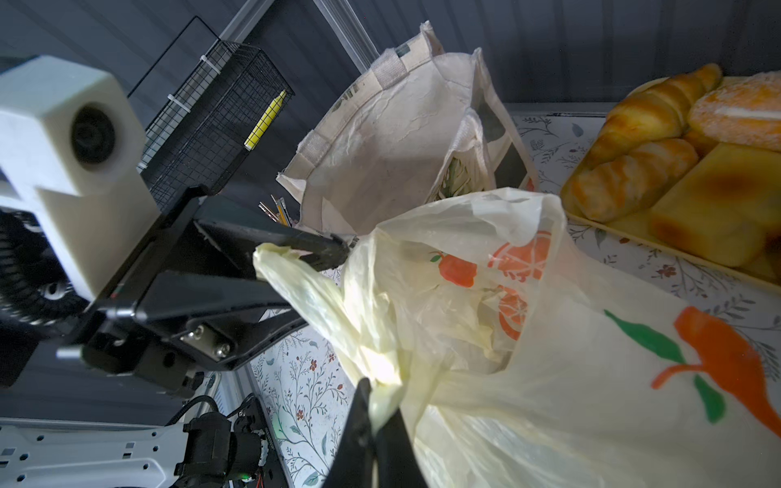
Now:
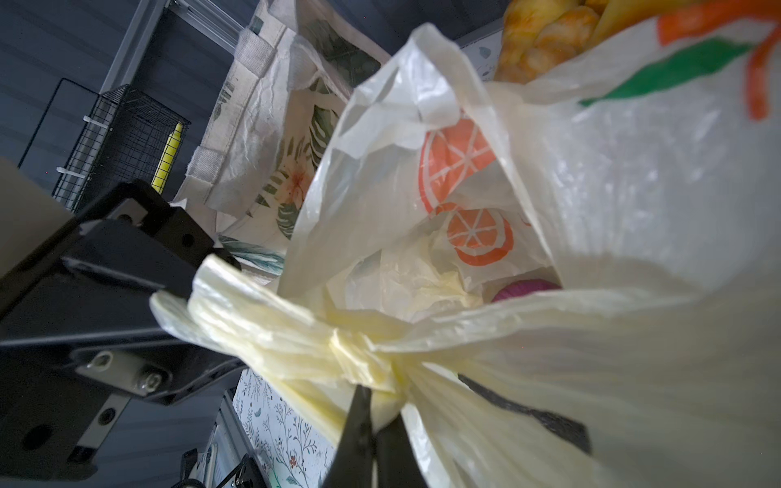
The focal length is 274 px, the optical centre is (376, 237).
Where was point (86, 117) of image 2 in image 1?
[203, 56]
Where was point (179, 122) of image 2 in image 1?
[284, 89]
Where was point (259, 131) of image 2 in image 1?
[363, 131]
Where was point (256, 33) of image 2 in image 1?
[399, 56]
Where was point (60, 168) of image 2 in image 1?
[170, 96]
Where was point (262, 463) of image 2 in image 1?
[267, 406]
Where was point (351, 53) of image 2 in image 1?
[487, 117]
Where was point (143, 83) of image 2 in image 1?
[255, 37]
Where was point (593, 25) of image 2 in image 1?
[690, 163]
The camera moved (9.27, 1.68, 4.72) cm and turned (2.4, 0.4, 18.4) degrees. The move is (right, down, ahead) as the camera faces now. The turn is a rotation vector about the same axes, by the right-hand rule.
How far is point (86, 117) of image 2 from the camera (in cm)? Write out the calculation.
Same point in image 1: (203, 56)
Lens distortion: small, but non-square pixels can throw off triangulation
Estimated depth: about 45.9 cm
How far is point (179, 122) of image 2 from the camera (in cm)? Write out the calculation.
Same point in image 1: (284, 89)
Lens distortion: small, but non-square pixels can throw off triangulation
Estimated depth: about 45.7 cm
